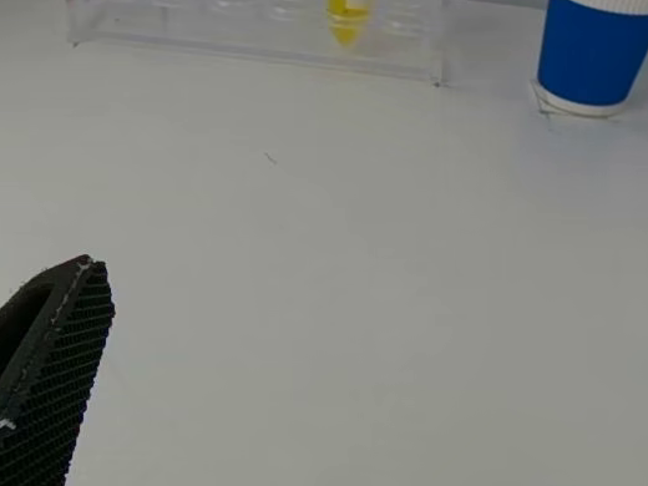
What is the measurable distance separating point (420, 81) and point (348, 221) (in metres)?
0.17

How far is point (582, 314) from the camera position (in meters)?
0.35

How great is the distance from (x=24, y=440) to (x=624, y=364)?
0.912 feet

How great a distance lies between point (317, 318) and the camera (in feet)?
1.08

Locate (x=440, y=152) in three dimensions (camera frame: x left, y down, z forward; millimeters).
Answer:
(-65, -49, 452)

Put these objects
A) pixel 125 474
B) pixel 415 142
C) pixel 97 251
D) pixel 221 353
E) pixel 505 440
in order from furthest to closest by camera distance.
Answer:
pixel 415 142 → pixel 97 251 → pixel 221 353 → pixel 505 440 → pixel 125 474

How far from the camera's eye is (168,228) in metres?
0.37

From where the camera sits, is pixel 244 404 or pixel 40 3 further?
pixel 40 3

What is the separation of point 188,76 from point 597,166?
24.6cm

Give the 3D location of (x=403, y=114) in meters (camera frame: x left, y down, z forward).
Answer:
(-0.047, -0.076, 0.489)

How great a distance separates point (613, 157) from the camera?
1.545 feet

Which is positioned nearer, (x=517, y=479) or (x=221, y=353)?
(x=517, y=479)

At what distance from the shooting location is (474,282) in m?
0.36

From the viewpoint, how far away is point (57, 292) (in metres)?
0.11

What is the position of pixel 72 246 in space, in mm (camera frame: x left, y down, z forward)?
(107, 2, 352)

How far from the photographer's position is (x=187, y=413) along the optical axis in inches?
11.02

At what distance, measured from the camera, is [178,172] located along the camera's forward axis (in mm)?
408

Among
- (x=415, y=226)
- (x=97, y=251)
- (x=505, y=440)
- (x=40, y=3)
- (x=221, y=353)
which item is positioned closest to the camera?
(x=505, y=440)

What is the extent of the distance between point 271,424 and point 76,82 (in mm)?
281

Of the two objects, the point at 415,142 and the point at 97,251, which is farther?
the point at 415,142

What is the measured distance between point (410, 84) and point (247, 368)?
27.8cm

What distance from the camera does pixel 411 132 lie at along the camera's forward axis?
1.538 feet

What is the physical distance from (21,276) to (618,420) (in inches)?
9.48
